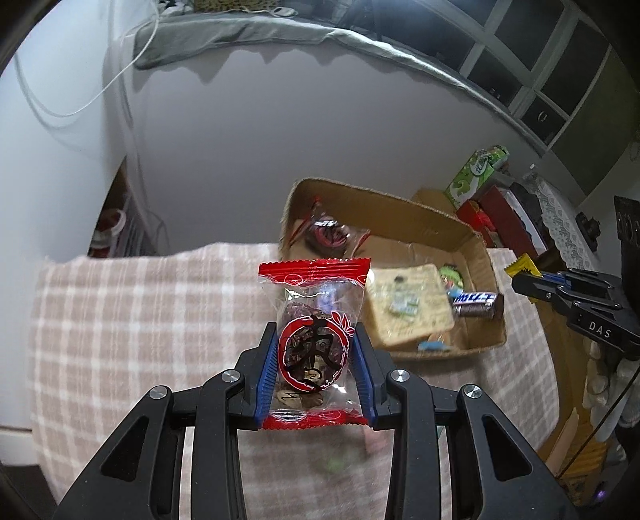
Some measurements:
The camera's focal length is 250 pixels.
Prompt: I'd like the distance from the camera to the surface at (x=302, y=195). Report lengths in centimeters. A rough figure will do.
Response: 26 cm

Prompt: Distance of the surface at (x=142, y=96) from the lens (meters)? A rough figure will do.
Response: 0.34 m

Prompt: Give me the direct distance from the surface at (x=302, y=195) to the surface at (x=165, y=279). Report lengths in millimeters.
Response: 168 mm

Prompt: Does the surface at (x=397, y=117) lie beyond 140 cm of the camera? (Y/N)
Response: N

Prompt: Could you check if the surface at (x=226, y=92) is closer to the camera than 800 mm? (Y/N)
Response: Y

